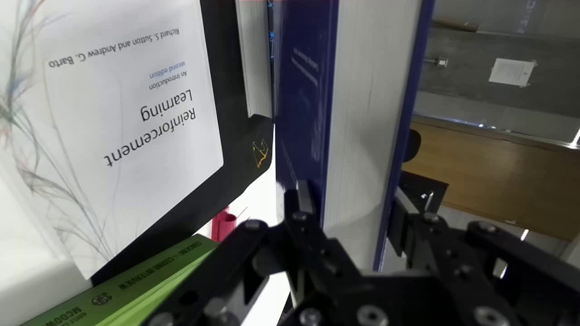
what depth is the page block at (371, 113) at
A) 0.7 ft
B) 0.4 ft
B) 0.4 ft
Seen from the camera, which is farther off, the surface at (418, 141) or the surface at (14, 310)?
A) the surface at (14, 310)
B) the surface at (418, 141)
B) the surface at (418, 141)
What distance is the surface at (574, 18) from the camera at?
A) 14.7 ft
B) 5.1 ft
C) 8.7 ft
C) 8.7 ft
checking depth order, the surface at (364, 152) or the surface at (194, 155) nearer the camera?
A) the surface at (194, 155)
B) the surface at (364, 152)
B) the surface at (364, 152)
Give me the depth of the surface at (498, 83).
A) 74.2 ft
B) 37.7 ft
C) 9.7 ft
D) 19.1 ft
C) 9.7 ft
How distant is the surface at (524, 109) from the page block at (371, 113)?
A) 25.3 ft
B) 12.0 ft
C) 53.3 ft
B) 12.0 ft
